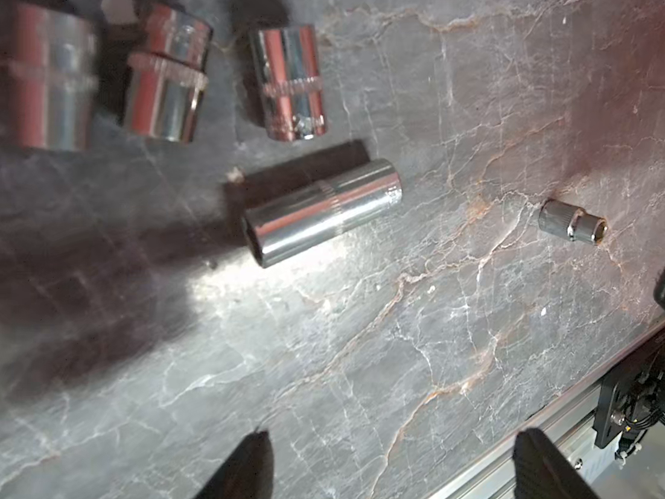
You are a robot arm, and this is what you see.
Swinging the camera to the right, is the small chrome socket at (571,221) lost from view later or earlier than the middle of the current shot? Later.
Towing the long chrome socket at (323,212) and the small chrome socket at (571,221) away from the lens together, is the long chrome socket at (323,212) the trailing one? Yes.
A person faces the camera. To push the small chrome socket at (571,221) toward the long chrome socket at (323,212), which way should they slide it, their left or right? Right.
